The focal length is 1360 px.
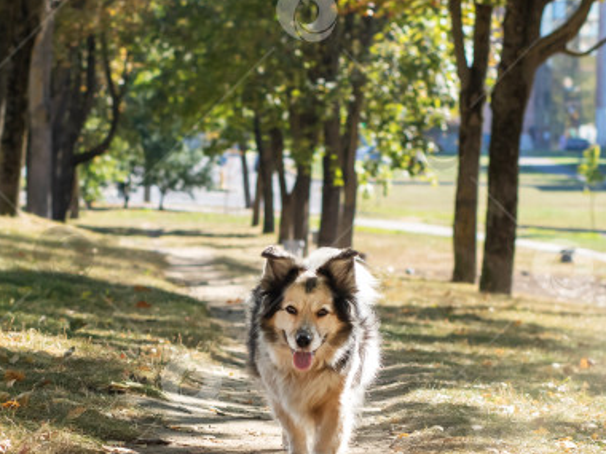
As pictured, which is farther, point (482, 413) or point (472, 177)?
point (472, 177)

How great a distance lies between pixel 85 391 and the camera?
10.4 m

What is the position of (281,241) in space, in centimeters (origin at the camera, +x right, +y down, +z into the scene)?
(-63, 42, 3995)

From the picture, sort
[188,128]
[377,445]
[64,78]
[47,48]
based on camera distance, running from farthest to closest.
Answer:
[64,78] → [188,128] → [47,48] → [377,445]

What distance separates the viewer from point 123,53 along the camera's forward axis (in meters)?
54.5

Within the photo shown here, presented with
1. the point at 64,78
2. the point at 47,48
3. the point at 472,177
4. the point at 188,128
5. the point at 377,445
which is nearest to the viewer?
the point at 377,445

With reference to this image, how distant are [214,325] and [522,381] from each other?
5101 mm

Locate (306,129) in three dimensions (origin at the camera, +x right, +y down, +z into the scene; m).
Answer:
(0.10, -2.58, 36.34)

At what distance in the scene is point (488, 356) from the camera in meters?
14.9

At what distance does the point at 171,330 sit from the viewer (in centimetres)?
1531

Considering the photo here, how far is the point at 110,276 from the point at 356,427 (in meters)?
11.1

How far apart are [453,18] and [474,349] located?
11.8 meters

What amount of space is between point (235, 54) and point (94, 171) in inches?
1483

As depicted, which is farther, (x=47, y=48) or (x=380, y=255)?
(x=380, y=255)

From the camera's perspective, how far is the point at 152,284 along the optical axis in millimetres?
21696

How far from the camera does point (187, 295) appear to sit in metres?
21.2

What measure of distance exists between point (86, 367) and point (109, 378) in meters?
0.47

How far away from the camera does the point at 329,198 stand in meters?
39.5

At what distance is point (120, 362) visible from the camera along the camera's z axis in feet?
39.4

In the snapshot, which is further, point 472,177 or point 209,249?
point 209,249

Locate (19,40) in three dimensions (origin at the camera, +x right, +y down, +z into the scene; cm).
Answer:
(-559, -368, 2691)

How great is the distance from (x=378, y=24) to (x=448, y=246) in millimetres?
20342

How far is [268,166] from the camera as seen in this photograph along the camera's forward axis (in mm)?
51444
